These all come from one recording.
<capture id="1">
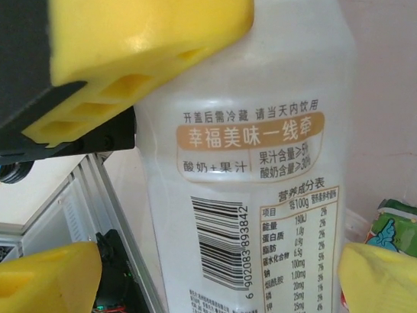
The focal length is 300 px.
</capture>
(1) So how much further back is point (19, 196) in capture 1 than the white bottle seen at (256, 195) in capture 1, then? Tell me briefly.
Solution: Close to 61.2 cm.
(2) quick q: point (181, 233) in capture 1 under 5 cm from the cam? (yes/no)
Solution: no
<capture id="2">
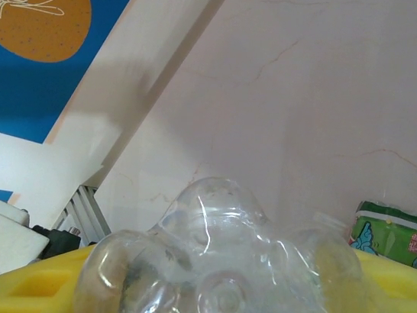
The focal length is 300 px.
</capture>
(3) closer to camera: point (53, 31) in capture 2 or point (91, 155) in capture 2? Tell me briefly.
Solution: Closer: point (53, 31) in capture 2
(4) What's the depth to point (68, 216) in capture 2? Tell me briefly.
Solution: Approximately 70.3 cm.
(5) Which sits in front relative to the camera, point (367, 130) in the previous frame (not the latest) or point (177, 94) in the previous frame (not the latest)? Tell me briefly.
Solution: Closer: point (177, 94) in the previous frame (not the latest)
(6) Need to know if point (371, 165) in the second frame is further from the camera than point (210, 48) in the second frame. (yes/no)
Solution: no
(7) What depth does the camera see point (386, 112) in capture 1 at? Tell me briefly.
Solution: Looks like 37.7 cm.
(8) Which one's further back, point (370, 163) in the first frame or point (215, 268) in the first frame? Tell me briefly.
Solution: Point (370, 163) in the first frame is the more distant one.
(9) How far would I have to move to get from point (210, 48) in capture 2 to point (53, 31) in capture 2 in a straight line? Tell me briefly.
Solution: Somewhere around 26.9 cm.
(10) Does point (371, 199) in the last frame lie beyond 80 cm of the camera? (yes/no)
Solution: no
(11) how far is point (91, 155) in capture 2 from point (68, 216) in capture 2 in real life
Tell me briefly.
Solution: 15.7 cm or so.
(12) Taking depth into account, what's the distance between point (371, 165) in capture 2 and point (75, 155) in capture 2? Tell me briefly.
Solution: Estimated: 57.0 cm.
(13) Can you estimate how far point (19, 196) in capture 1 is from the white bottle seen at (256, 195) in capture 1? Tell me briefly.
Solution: I get 75.7 cm.
